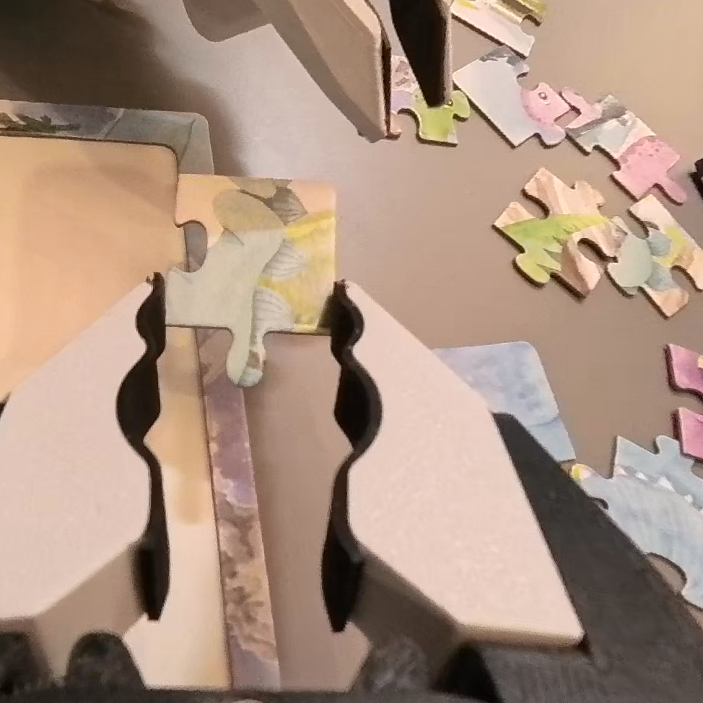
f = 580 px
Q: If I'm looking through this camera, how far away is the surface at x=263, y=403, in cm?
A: 18.4 cm.
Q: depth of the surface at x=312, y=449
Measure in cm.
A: 18.5 cm.
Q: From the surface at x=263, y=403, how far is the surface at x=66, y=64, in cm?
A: 14.9 cm.
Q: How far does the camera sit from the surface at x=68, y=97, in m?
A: 0.196 m.
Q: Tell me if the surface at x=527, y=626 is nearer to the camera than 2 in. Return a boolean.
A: False
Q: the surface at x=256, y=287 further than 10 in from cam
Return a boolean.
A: False
